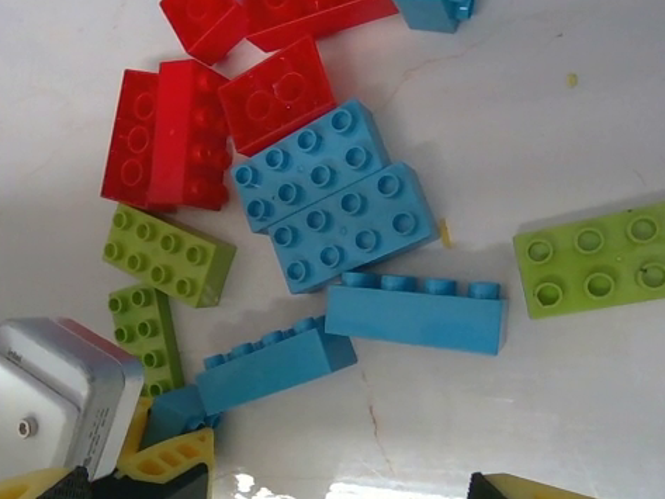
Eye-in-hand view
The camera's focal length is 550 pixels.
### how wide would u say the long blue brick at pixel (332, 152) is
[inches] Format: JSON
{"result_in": 1.1}

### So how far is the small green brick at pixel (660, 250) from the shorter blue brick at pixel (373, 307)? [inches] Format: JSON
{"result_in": 3.8}

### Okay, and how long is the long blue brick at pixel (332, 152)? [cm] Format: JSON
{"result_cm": 6.4}

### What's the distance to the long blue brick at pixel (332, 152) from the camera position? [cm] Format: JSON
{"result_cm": 22.4}

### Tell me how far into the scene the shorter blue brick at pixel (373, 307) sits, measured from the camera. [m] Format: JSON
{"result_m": 0.206}

